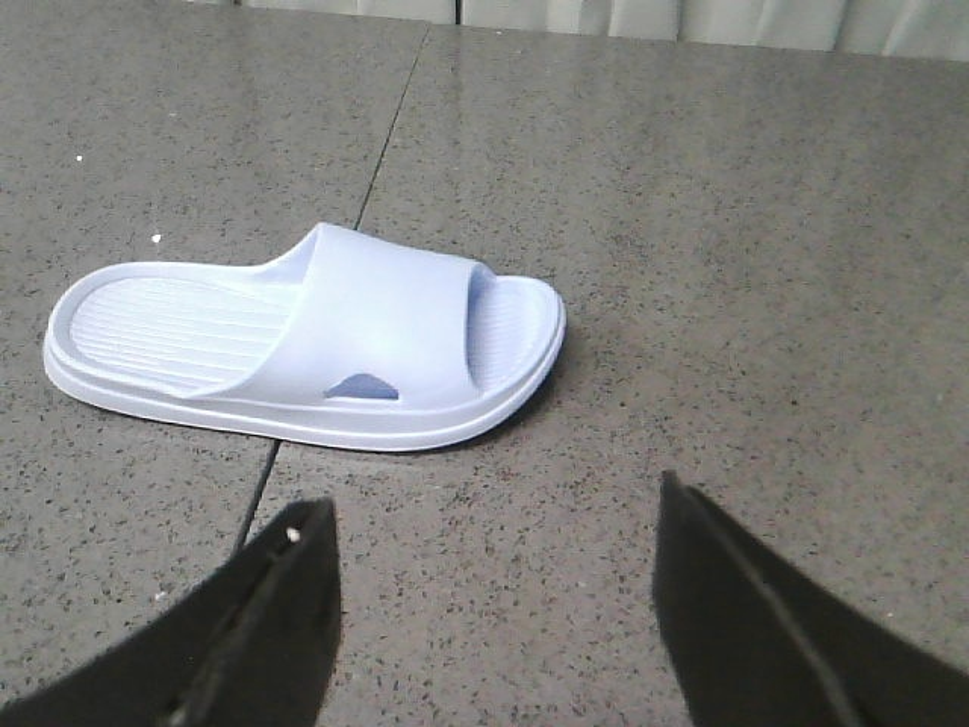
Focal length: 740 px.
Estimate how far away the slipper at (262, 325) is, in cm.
34.4
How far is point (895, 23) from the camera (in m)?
0.630
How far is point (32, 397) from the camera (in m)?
0.346
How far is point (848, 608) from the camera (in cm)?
8.0
